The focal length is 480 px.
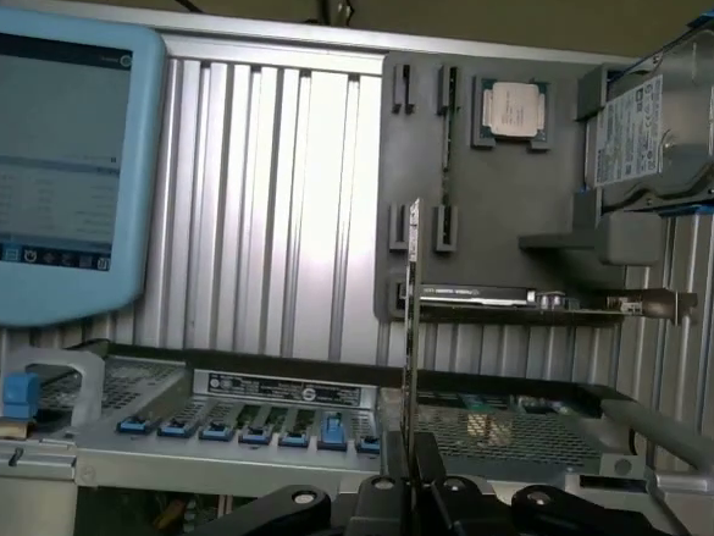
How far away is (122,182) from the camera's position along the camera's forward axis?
1.154 ft

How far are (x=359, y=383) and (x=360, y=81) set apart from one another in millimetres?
245

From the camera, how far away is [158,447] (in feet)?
0.76

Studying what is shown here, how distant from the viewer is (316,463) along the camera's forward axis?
0.757ft

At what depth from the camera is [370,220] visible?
15.49 inches

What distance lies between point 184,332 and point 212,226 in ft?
0.29

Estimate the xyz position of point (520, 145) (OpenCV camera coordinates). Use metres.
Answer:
(0.134, -0.100, 0.388)

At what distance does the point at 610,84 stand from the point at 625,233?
16.2cm

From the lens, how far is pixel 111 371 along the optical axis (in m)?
0.34

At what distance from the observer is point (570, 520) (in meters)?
0.09

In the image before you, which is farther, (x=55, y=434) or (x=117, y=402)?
(x=117, y=402)

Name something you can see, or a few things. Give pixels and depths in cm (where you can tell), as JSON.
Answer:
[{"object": "hard drive", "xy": [663, 106], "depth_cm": 28.9}, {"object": "grey parts tray", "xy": [468, 228], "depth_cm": 38.9}, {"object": "ram", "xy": [413, 321]}, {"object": "processor", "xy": [513, 106], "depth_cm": 37.4}, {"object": "expansion card", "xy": [529, 300], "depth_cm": 31.7}]

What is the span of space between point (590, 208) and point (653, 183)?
6.7 cm

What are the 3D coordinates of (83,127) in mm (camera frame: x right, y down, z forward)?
(-201, -103, 354)

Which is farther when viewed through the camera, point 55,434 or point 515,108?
point 515,108

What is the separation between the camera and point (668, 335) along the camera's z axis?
1.329 feet

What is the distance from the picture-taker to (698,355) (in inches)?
15.98

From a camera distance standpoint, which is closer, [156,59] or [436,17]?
[156,59]
